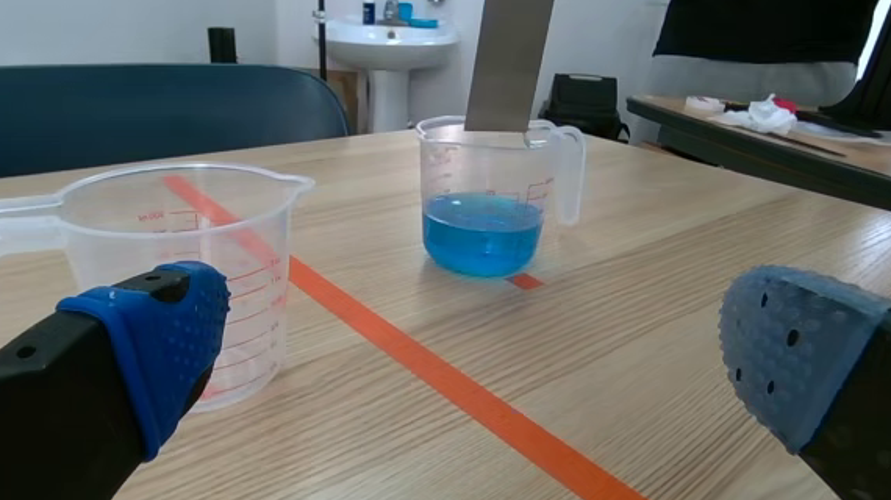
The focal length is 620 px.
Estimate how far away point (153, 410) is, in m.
0.09
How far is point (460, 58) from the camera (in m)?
2.65
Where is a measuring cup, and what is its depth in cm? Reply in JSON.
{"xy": [490, 183], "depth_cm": 35.8}
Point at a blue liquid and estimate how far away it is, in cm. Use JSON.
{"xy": [479, 235], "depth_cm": 37.7}
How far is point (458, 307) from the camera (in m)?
0.36
